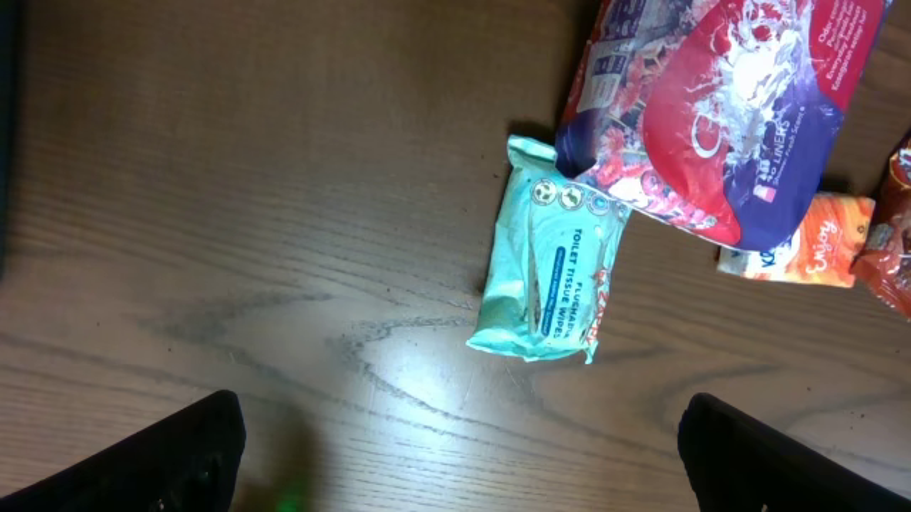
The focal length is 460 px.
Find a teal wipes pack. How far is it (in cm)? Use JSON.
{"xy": [561, 222], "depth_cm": 24.7}
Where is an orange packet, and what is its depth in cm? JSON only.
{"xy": [812, 260], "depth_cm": 26.3}
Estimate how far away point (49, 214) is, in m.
0.261
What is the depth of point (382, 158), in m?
0.264
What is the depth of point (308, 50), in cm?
24.7
